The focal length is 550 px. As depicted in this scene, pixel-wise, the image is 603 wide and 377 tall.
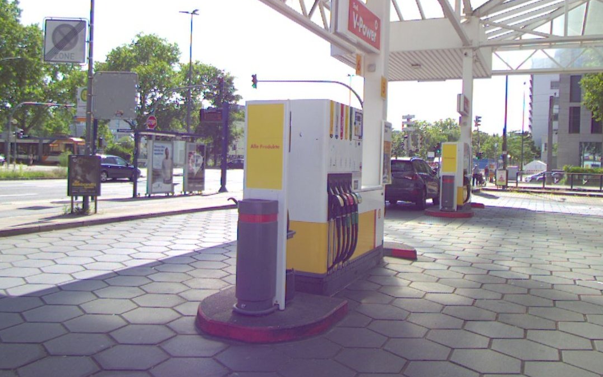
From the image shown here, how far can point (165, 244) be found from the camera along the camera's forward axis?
851cm

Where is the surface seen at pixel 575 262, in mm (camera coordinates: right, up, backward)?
(3923, -1005, -8321)

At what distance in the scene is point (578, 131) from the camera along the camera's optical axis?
7382 cm

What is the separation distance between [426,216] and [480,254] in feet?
16.5

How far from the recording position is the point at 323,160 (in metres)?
5.59

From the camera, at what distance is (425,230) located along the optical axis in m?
10.9

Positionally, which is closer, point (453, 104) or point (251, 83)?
point (453, 104)

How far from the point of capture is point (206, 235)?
374 inches

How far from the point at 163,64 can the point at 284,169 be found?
73.0 metres

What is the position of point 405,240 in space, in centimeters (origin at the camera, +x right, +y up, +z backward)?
(178, -86, -981)

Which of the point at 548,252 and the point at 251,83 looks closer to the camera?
the point at 548,252

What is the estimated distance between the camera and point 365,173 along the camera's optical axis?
26.0 feet

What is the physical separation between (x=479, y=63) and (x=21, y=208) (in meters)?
16.5

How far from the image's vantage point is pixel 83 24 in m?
12.6

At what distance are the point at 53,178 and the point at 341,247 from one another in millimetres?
25971

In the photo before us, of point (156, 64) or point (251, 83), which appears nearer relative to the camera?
point (251, 83)

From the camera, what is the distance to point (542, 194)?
25592 mm

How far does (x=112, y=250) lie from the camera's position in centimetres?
821

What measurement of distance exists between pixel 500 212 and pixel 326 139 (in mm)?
11665

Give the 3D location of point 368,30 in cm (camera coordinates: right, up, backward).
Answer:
(89, 204, -738)

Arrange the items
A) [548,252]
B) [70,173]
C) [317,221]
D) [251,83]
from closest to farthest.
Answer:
[317,221], [548,252], [70,173], [251,83]

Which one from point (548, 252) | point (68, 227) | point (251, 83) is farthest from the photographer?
point (251, 83)

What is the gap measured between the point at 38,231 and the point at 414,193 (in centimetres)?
1077
